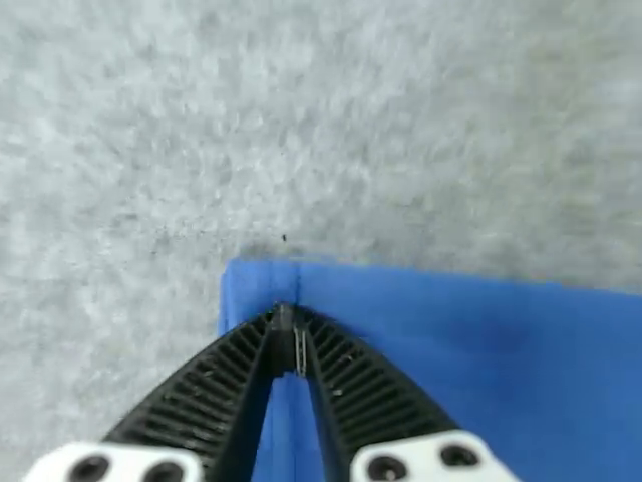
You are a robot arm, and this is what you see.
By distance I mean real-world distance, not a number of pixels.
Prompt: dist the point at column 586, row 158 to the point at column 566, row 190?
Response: about 0.010 m

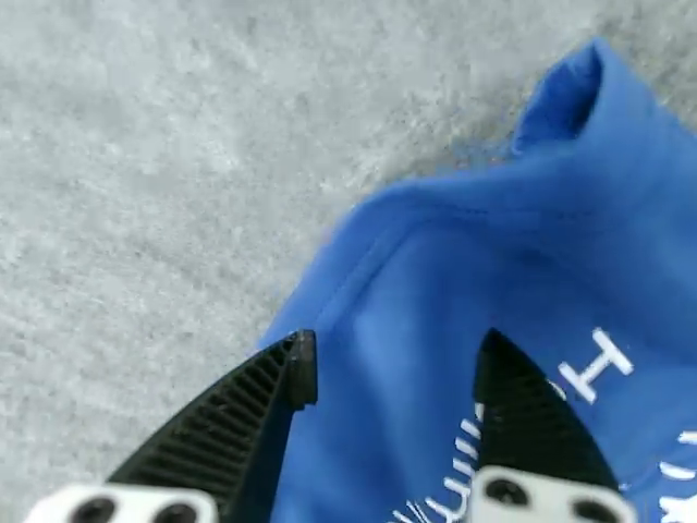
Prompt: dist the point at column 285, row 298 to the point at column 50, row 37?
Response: about 0.086 m

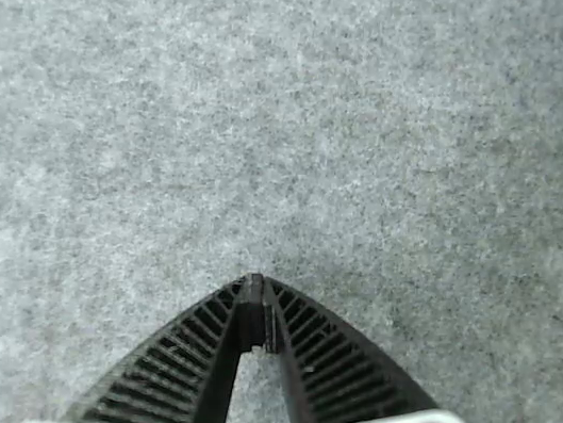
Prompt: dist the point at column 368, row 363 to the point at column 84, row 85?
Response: about 0.114 m

